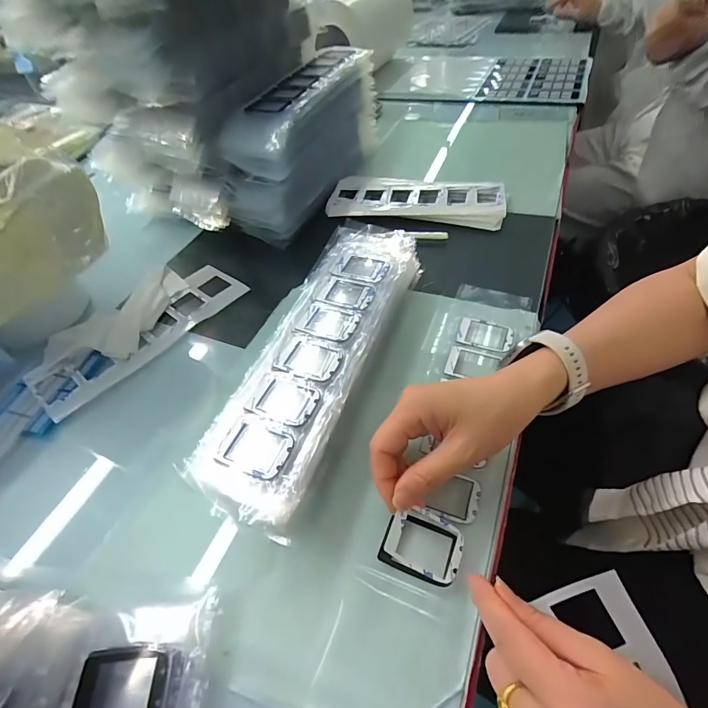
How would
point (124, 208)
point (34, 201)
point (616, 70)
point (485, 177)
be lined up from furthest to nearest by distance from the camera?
point (616, 70), point (485, 177), point (124, 208), point (34, 201)

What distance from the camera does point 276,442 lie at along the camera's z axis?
0.897ft

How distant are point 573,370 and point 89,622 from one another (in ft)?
1.195

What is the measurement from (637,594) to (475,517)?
31.1 centimetres

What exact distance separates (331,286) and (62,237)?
0.818ft

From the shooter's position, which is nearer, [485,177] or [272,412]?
[272,412]

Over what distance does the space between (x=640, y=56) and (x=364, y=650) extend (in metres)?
2.346

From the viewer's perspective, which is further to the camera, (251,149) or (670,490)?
(251,149)

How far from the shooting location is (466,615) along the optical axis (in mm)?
245

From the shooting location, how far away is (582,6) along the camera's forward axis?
1134 millimetres

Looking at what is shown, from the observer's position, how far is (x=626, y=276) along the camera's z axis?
0.949 meters

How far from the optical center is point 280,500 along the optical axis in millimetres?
248

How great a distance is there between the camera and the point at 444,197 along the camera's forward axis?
53.4 centimetres

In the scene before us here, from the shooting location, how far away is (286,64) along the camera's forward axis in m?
0.572

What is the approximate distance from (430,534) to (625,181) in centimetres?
107.6

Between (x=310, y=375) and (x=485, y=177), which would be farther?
(x=485, y=177)

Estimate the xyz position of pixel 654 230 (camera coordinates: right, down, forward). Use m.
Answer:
(0.683, -0.281, 0.891)

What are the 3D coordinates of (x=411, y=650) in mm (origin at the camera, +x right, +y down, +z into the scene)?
(35, 180, 238)

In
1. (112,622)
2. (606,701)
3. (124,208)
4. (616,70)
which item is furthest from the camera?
(616,70)

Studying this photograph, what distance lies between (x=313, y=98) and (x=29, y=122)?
0.714 m

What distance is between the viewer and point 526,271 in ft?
1.758

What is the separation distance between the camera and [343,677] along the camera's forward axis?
9.09 inches

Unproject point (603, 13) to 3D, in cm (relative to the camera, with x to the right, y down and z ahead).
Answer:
(73.3, -100.0, 114.9)
